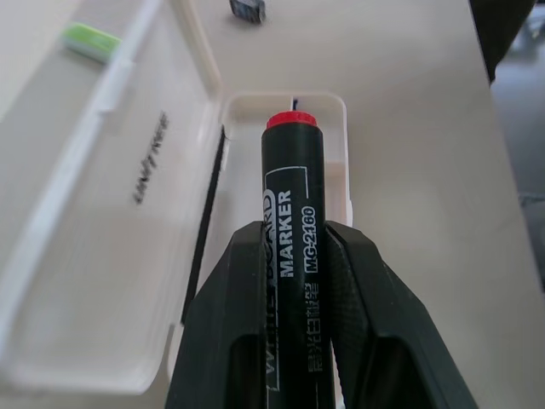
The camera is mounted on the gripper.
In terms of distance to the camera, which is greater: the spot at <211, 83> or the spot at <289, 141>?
The spot at <211, 83>.
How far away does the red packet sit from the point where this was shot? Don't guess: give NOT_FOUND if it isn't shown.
NOT_FOUND
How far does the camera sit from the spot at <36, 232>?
107 millimeters.
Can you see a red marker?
Yes.
